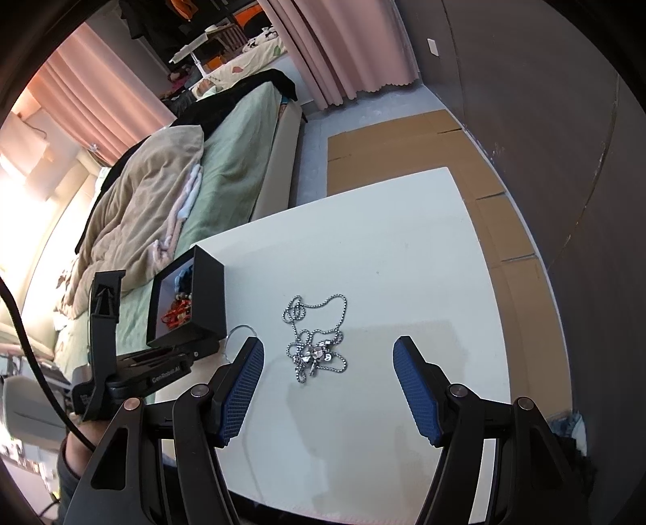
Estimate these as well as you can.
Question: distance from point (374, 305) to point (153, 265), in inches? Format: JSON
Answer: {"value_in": 18.0}

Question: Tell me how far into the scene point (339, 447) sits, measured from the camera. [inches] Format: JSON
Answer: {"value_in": 6.8}

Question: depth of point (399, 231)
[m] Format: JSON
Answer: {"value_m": 0.246}

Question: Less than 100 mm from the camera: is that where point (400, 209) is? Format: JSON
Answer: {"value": false}

